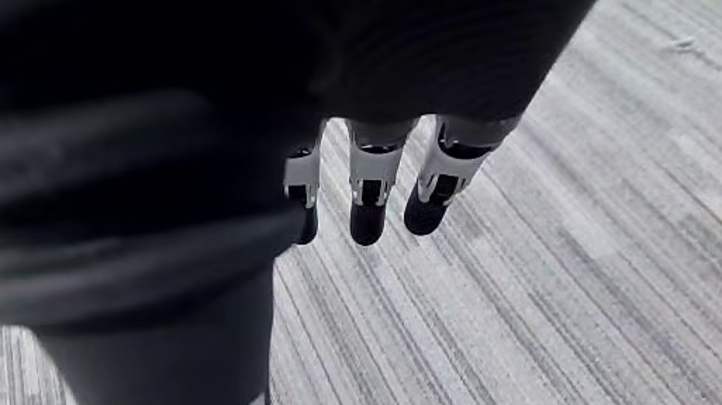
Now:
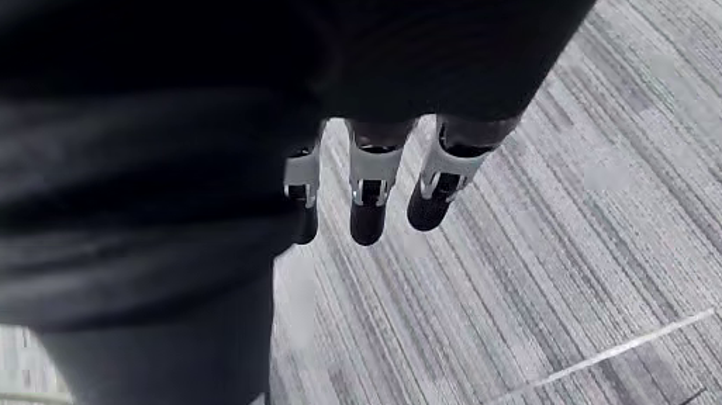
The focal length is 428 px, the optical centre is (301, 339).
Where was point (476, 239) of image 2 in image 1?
[335, 339]
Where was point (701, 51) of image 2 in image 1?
[518, 196]
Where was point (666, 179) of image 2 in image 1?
[493, 299]
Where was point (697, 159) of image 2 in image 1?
[517, 284]
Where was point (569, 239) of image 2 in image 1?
[416, 346]
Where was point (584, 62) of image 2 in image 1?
hidden
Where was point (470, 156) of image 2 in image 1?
on the gripper
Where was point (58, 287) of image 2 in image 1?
on the gripper
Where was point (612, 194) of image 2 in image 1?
[451, 309]
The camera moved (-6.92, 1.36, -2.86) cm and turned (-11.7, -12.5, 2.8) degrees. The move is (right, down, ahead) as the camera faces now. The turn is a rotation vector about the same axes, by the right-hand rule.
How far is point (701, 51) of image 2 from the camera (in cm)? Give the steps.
Match in image 1: (518, 196)
Lens distortion: too large to triangulate
Estimated depth: about 52.7 cm
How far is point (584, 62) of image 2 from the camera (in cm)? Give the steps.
Match in image 1: hidden, so can't triangulate
Estimated depth: about 58.5 cm
